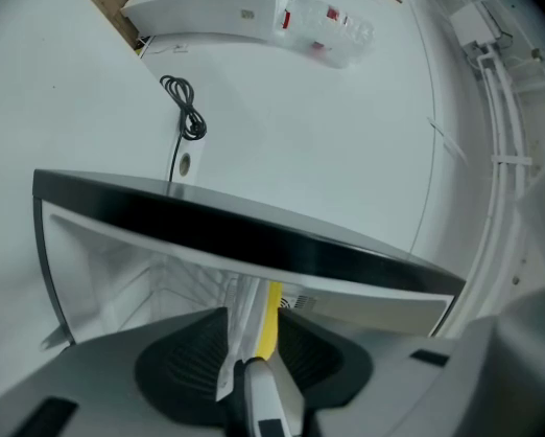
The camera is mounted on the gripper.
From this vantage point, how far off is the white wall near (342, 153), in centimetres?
around 69.9 centimetres
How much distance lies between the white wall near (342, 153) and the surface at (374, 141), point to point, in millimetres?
around 238 millimetres
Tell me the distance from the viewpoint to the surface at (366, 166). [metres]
around 0.739 metres
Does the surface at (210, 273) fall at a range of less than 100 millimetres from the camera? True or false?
false
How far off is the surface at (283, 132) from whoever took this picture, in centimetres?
around 62.5 centimetres
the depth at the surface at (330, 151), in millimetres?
around 683 millimetres
